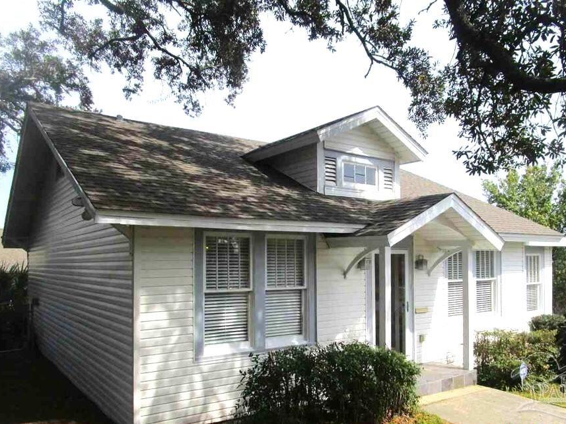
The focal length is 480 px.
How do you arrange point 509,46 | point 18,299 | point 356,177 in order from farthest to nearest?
point 18,299 > point 356,177 > point 509,46

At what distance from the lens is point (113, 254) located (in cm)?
776

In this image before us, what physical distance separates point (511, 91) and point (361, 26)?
170 inches

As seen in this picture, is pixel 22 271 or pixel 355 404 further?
pixel 22 271

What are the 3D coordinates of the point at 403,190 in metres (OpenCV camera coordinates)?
(3.41, -0.60, 13.40)

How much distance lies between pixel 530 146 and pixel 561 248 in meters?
14.4

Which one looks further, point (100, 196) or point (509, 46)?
point (509, 46)

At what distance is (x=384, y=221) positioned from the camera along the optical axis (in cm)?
853

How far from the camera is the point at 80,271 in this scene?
9562mm

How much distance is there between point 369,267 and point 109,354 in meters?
5.00

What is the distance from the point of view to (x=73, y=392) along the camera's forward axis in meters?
9.24

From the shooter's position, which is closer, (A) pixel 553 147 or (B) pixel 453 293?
(A) pixel 553 147

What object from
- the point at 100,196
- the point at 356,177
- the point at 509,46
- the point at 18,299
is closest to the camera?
the point at 100,196

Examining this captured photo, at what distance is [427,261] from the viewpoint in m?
11.2

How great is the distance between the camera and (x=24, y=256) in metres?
36.2

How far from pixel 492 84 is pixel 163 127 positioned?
7640mm

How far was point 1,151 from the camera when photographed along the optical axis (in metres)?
26.6

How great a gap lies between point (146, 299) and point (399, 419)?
4141 millimetres

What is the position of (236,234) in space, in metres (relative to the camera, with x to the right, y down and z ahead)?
(-0.75, 0.37, 7.90)

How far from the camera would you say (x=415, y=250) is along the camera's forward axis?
35.8ft

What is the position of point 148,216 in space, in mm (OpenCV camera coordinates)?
(-1763, 61, 6387)

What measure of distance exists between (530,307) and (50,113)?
13.9m

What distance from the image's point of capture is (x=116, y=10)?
636 inches
